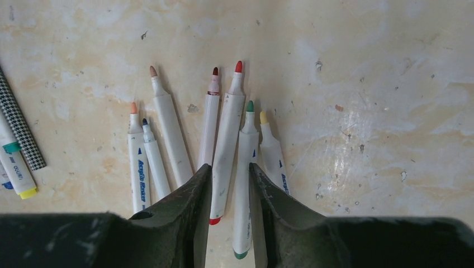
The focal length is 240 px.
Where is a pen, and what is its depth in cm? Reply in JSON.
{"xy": [234, 97], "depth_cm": 14.6}
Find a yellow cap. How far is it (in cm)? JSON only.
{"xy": [25, 195], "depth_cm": 20.3}
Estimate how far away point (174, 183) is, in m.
0.18
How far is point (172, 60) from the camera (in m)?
0.16
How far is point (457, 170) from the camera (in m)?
0.14
